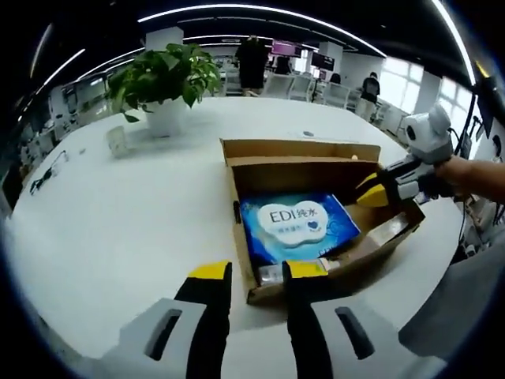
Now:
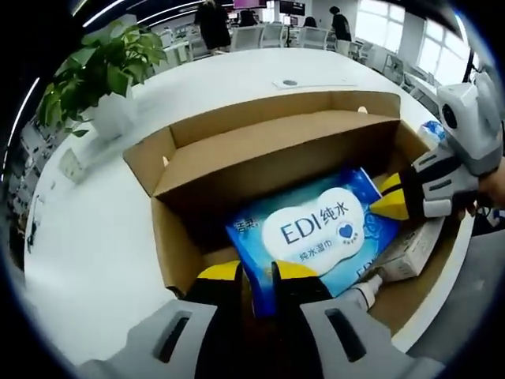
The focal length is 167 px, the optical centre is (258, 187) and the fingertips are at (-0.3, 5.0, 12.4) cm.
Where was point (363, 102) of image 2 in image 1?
[356, 152]
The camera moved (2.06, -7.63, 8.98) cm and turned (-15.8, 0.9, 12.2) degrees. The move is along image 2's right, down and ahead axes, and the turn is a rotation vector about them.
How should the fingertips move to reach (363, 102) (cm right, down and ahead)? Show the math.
In image 1: (356, 152)
Lens distortion: too large to triangulate
Depth by eye ≈ 20.3 cm
Right of the camera ≈ 16.9 cm
Down from the camera ≈ -13.7 cm
From the fingertips = (right, down, depth) - fingertips = (16.9, -13.7, 20.3) - (-0.3, 5.0, 12.4) = (17.2, -18.7, 7.9) cm
Between the fingers? no
